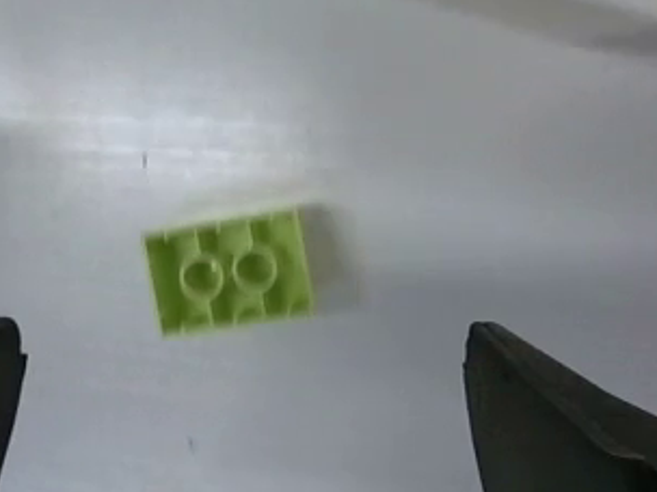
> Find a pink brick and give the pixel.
I can't answer that: there isn't a pink brick in the photo.
